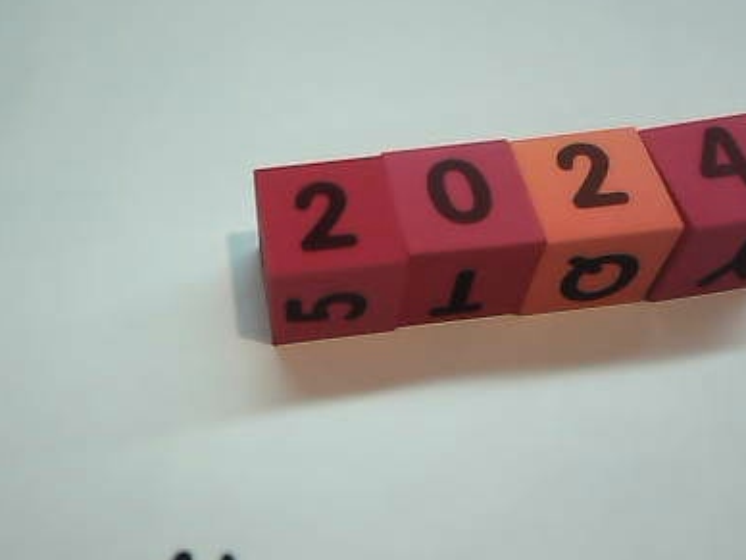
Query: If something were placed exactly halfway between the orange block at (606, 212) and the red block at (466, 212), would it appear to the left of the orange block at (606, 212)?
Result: yes
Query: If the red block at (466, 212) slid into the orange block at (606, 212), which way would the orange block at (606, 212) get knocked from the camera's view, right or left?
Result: right
